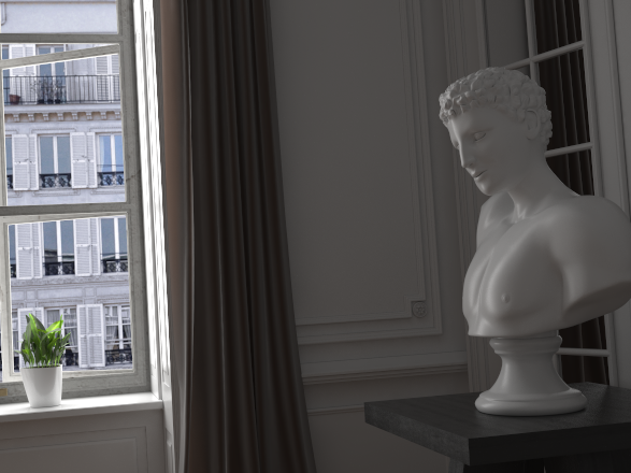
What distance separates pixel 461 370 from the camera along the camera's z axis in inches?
144

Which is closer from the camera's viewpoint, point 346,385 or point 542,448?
point 542,448

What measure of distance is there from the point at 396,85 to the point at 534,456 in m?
1.88

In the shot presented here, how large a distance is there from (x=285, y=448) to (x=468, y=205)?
3.68 feet

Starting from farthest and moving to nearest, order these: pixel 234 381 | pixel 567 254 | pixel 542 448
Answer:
pixel 234 381
pixel 567 254
pixel 542 448

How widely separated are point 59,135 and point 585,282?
5.21 m

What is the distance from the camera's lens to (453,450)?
2.23 m

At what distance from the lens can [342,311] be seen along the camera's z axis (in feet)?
11.8

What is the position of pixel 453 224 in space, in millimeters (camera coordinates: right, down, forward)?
(537, -49, 3727)

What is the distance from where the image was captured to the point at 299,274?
3554 millimetres

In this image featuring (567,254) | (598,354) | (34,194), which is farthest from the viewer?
(34,194)

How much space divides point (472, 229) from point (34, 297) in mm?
4079

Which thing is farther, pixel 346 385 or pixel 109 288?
pixel 109 288

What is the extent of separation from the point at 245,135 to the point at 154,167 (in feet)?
1.48

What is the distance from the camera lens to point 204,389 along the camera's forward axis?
10.9 ft

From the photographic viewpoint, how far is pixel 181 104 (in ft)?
11.0

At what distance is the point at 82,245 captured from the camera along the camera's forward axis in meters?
6.79

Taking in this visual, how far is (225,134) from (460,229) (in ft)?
3.15

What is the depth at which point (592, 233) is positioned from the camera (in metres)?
2.30

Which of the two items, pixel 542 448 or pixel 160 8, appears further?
pixel 160 8

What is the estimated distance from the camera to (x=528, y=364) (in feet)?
8.18

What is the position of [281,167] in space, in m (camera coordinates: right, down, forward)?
(-0.13, -0.26, 3.51)

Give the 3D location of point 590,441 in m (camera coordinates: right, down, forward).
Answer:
(0.63, 0.47, 2.22)
